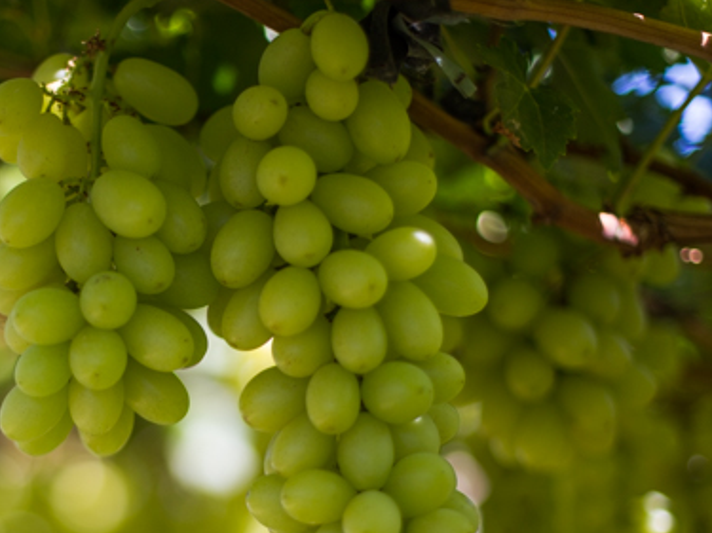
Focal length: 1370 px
What's the as-the-crow-flies distance from the unripe grape at (x=316, y=496) to the grape bunch at (x=344, y=348)?

Approximately 1.8 in

How far is the green grape at (x=378, y=124) from where the picture was taken?

Approximately 16.9 in

I need to know: is the grape bunch at (x=344, y=348) over 7 in from the camera?

Yes

